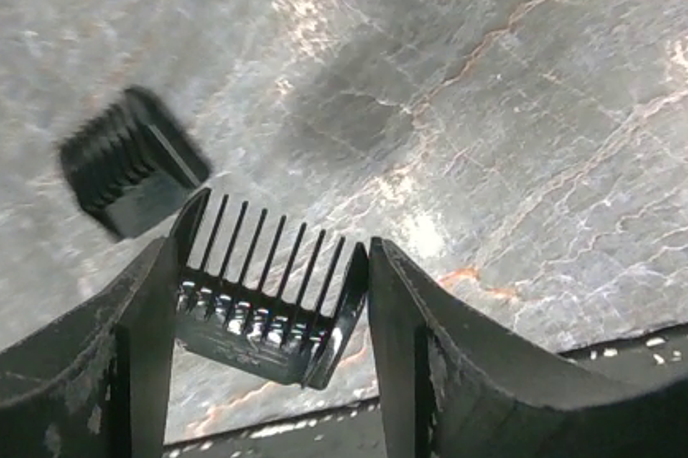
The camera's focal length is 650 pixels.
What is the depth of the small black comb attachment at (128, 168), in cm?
24.6
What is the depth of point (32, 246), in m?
0.268
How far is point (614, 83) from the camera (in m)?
0.183
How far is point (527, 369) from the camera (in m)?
0.076
